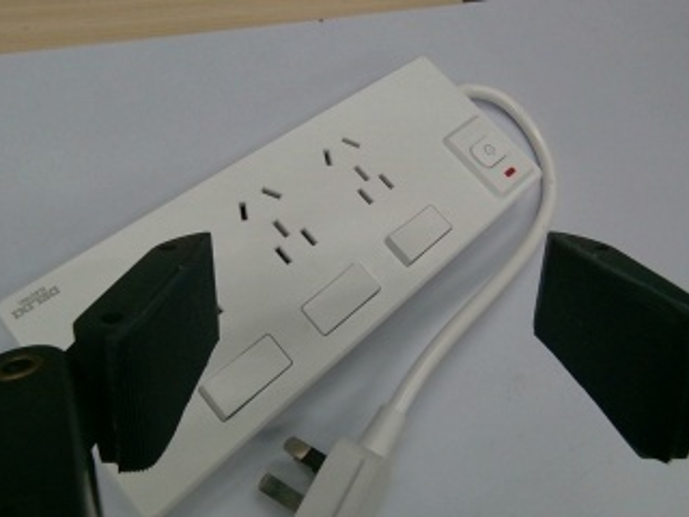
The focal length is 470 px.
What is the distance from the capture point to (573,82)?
11.21 inches

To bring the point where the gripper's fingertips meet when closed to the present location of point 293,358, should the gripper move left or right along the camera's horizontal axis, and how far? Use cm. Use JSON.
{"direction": "left", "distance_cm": 2.8}

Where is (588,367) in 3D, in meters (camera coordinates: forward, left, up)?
(0.089, -0.047, -0.021)

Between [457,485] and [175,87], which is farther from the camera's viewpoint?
[175,87]

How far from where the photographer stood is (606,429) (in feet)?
0.65

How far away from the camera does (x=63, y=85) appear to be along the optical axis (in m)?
0.21

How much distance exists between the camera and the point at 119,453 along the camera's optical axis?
0.230ft

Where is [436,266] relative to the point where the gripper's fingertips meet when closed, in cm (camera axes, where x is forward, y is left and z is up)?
(7.6, -2.6, -0.1)

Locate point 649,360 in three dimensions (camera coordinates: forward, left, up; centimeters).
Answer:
(7.6, -5.0, -1.7)

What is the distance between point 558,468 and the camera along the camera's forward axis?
18.9cm

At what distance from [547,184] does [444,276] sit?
0.08m

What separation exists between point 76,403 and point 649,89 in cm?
35.5

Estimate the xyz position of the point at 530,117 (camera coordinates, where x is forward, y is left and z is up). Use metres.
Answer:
(0.264, -0.106, 0.080)

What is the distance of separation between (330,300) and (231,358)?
4.0 centimetres

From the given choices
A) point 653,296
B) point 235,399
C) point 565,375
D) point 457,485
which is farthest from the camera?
point 565,375

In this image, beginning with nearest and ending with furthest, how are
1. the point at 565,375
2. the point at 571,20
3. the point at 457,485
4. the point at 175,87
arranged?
the point at 457,485 < the point at 565,375 < the point at 175,87 < the point at 571,20

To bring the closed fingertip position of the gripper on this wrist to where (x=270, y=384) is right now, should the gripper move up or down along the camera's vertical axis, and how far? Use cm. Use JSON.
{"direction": "down", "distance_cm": 4.0}

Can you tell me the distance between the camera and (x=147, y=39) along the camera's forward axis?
0.23 meters

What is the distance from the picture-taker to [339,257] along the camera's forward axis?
7.07 inches

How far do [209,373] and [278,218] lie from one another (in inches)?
2.47

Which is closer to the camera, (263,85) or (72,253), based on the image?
(72,253)

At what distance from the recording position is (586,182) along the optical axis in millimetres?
254

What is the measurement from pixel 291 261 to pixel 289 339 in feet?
0.10

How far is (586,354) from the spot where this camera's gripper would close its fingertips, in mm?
46

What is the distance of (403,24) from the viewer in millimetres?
275

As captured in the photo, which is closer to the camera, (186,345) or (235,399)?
(186,345)

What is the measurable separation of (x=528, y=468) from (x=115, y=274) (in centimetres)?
17.3
